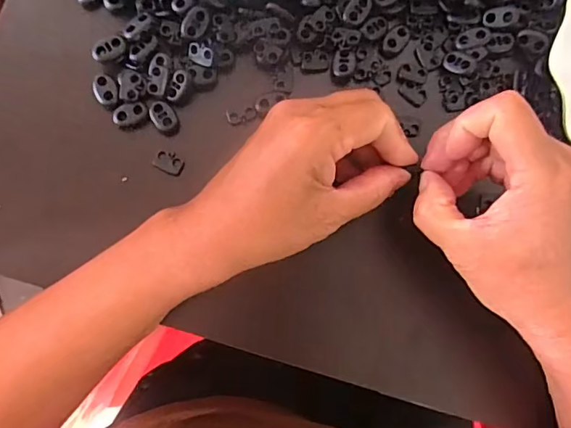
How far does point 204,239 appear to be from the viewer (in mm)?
250

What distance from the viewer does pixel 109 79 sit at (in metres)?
0.308

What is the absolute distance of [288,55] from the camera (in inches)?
12.66

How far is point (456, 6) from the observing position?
1.079 ft

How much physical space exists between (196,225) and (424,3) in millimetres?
213

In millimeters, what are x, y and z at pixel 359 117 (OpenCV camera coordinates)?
(36, -47, 245)

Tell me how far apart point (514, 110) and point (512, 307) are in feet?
0.313

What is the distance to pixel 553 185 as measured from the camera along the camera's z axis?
8.97 inches

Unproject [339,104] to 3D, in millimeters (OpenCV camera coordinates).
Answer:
(27, -55, 253)

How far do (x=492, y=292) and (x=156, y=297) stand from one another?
0.553 feet

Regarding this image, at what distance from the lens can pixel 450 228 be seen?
259mm

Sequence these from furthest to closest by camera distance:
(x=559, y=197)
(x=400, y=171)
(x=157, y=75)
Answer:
(x=157, y=75)
(x=400, y=171)
(x=559, y=197)

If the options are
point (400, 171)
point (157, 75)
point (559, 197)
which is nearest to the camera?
point (559, 197)

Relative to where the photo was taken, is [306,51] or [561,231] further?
[306,51]

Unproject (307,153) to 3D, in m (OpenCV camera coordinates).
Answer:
(0.011, -0.029, 0.238)

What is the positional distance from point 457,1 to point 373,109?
136 millimetres

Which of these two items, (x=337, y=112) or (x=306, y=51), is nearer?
(x=337, y=112)

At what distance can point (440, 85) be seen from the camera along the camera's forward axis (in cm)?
33.1

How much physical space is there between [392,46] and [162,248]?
0.648 ft

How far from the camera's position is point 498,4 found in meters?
0.326

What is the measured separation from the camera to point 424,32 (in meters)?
0.332

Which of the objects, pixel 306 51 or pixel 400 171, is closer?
pixel 400 171

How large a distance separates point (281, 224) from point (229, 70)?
0.131 metres
